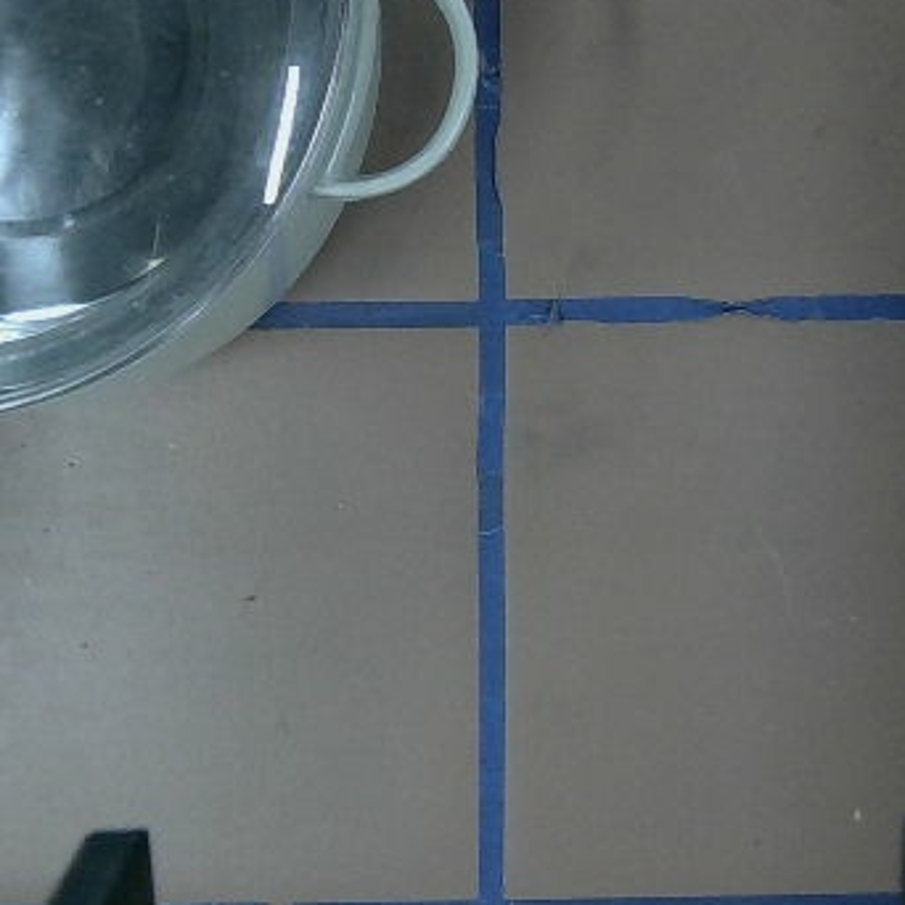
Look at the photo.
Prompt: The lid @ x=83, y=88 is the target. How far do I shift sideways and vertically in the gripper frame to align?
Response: 0.125 m left and 0.133 m up.

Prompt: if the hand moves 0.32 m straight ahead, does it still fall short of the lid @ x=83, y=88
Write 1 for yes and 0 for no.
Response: 0

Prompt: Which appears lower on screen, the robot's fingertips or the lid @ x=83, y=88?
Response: The robot's fingertips.

